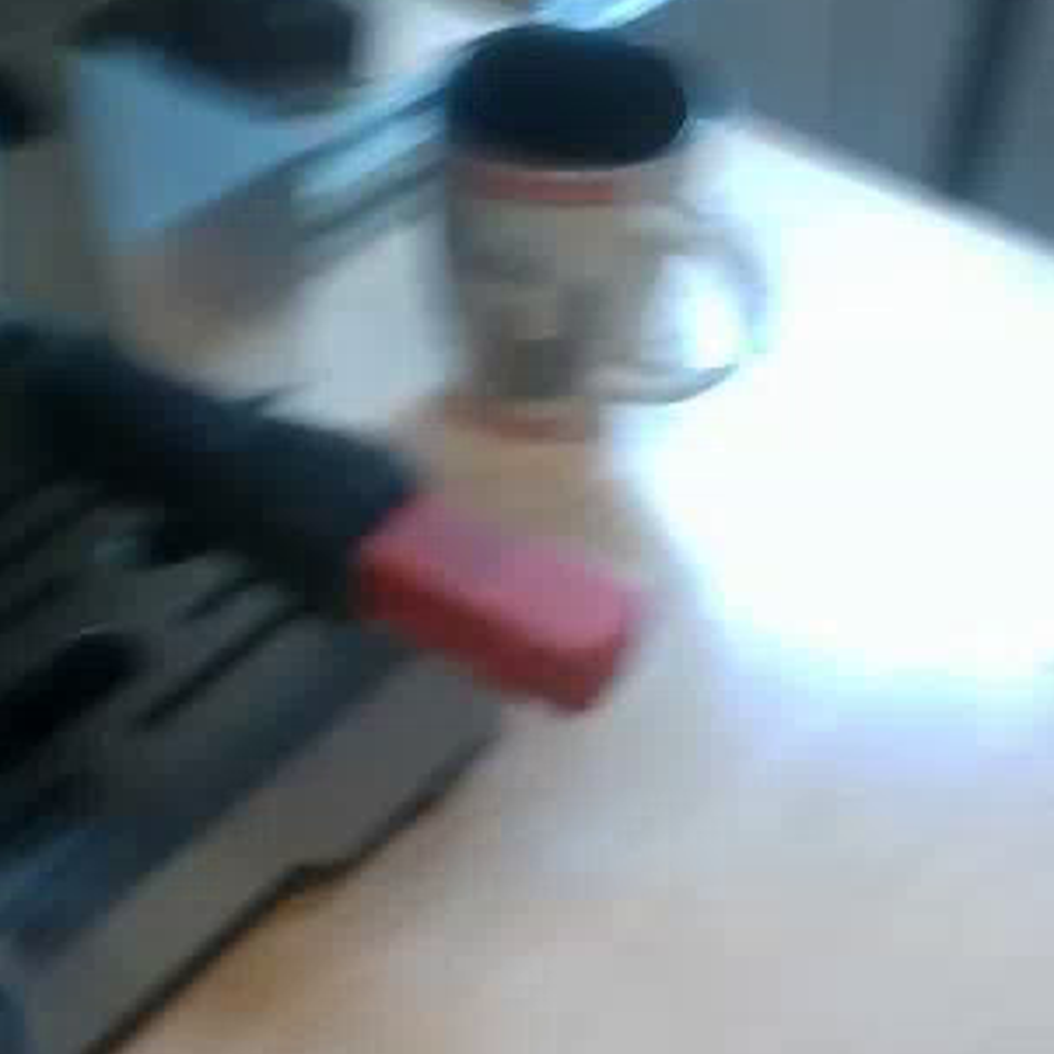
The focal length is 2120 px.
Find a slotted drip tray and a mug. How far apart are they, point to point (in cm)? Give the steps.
Slotted drip tray: pixel (8, 695), depth ≈ 45.0 cm
Mug: pixel (576, 127), depth ≈ 61.5 cm
Offset in the image plane ≈ 19.8 cm
Depth offset = 61.5 − 45.0 = 16.5 cm
Straight-line distance = √(offset in the image plane² + depth offset²) = √(19.8² + 16.5²) = 25.8 cm
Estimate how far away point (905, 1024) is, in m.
0.471
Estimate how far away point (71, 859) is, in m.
0.419
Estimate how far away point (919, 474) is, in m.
0.627
